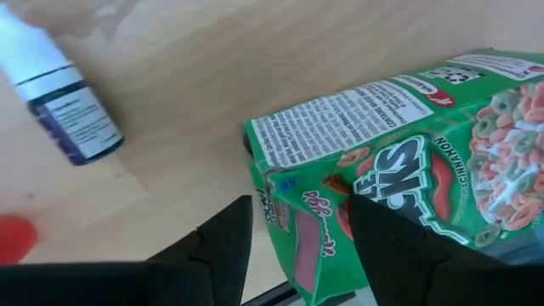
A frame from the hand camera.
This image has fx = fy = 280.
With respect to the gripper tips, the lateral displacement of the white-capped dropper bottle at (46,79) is 7.7 cm to the left.
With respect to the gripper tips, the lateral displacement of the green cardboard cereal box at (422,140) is 3.6 cm to the right.
